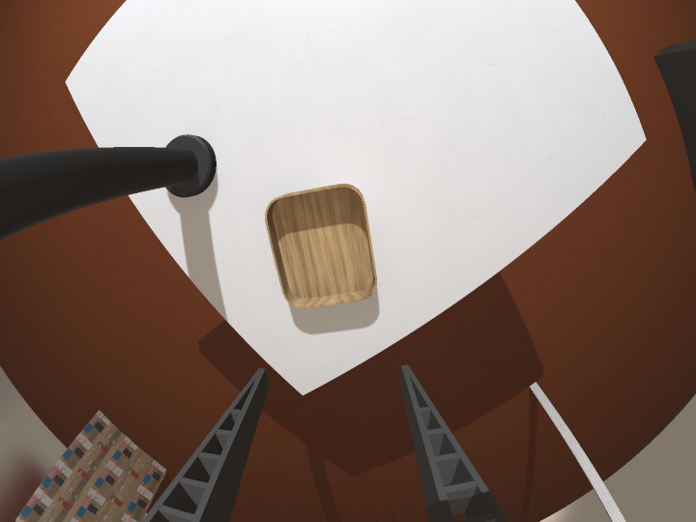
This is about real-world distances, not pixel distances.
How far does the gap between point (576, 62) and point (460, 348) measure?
1.204 meters

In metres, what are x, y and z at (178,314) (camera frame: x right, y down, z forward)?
(-0.805, 0.254, 1.229)

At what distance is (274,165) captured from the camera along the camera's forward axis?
37.2 cm

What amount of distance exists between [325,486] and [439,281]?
198.5 centimetres

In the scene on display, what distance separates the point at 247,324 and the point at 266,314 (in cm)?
3.9

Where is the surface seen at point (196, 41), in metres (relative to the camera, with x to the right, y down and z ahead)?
(-0.223, -0.325, 0.311)

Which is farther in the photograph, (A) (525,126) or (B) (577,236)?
(B) (577,236)

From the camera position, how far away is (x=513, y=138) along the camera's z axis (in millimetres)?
350

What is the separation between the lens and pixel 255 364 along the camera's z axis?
129.8 cm

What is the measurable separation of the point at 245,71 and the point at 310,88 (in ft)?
0.325

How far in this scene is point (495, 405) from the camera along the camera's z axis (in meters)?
1.374

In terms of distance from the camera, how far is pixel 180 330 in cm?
125.6

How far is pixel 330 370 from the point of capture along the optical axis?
1.540ft

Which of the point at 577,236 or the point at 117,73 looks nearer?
the point at 117,73

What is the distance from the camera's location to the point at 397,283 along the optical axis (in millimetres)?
420

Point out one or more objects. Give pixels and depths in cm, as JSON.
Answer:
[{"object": "tray", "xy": [322, 246], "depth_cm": 40.1}]

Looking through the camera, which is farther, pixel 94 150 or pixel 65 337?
pixel 65 337

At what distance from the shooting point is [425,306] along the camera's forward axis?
430 millimetres
